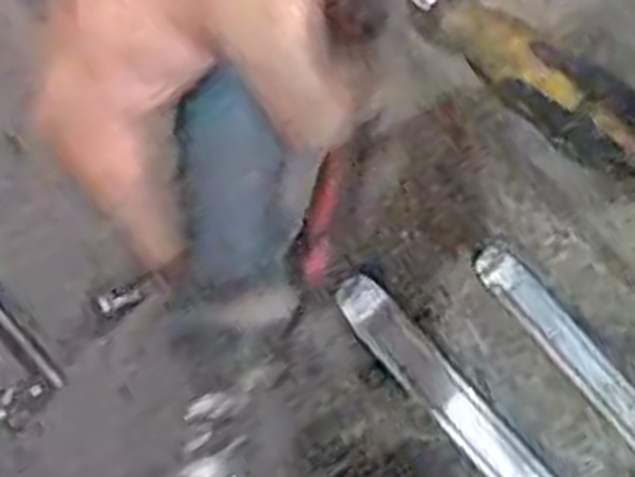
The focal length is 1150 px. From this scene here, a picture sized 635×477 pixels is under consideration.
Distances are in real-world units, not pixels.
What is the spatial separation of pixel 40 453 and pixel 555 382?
0.739 ft

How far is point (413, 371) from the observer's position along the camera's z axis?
49.6 centimetres

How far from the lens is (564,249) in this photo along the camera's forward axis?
50.5 cm

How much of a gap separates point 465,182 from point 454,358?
0.256 feet

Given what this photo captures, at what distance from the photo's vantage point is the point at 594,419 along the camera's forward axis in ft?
1.603

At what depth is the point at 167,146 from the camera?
0.809 ft

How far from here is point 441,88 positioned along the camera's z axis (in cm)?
50.9

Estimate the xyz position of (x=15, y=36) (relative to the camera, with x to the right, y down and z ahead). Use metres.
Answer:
(-0.140, -0.095, 0.552)

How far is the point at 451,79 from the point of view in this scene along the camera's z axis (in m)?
0.509

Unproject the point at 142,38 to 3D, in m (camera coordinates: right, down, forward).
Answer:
(-0.035, -0.040, 0.234)

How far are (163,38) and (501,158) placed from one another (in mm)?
297

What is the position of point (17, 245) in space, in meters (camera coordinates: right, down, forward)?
(-0.132, 0.003, 0.528)

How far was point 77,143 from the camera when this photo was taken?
24.2cm

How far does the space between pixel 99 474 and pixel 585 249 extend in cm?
23.3

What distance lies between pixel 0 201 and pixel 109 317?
0.238 feet

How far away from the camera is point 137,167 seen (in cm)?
24.5

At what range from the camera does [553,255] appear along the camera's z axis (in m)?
0.504
